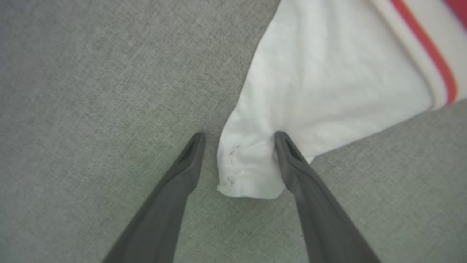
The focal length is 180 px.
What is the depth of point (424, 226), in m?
0.111
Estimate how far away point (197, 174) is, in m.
0.084
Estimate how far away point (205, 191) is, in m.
0.103
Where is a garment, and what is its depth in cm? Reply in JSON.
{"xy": [336, 85], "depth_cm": 8.6}
